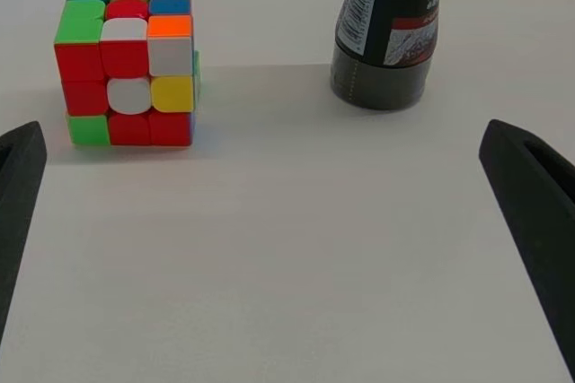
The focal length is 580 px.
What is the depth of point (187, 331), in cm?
19.4
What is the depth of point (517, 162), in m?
0.106
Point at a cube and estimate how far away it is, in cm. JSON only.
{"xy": [124, 35], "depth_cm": 23.3}
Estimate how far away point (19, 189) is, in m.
0.104
